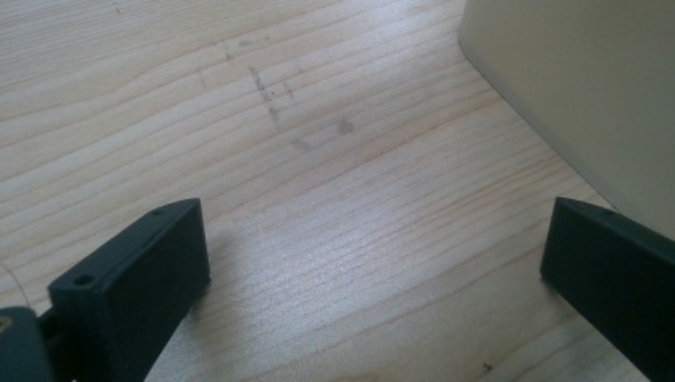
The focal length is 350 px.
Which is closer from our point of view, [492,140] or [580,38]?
[580,38]

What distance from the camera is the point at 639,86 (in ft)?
0.308

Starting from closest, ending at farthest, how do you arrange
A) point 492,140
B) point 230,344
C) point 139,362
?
point 139,362, point 230,344, point 492,140

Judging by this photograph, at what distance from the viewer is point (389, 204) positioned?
11.9 centimetres

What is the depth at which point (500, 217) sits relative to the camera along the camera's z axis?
0.382 ft

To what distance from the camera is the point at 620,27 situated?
0.092 meters

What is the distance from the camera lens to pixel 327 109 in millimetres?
136

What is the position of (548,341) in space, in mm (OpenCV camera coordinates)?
(61, 44, 99)

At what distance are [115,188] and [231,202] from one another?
0.043 m

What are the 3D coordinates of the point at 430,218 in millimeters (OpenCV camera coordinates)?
(31, 9, 116)

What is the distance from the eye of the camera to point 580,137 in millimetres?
116

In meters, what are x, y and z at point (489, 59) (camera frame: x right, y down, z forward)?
(0.060, -0.052, 0.136)

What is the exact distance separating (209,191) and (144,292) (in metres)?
0.061

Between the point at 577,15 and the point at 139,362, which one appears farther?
the point at 577,15

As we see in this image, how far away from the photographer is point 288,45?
152 mm

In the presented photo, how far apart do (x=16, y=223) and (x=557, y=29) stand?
0.615ft

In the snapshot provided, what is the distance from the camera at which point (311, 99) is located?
0.454 ft

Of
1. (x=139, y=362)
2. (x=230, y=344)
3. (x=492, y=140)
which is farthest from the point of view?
(x=492, y=140)

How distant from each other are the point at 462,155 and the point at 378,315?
65mm

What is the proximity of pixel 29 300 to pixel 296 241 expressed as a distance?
0.273ft

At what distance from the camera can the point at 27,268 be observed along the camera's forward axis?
0.109 meters

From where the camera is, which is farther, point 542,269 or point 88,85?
point 88,85

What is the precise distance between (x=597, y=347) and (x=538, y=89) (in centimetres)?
8.4
